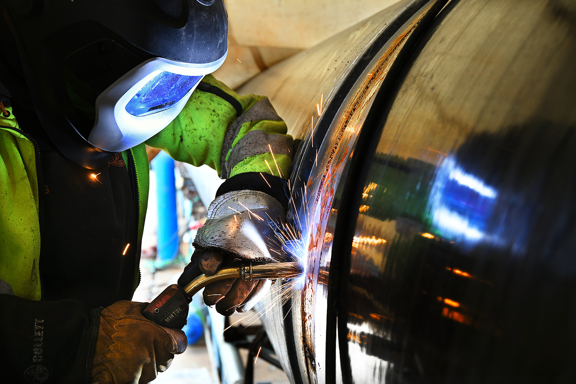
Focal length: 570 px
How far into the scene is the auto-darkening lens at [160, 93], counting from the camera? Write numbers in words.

Seventy-four centimetres.

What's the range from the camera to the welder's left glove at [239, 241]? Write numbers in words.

Sixty-nine centimetres.

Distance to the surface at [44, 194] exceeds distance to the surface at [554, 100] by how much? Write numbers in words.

Thirty-three centimetres.

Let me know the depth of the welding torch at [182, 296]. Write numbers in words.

Sixty-eight centimetres.

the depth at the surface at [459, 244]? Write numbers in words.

Forty-five centimetres.

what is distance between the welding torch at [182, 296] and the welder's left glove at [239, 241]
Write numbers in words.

Nine centimetres.

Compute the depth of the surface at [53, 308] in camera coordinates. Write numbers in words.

Sixty-four centimetres.

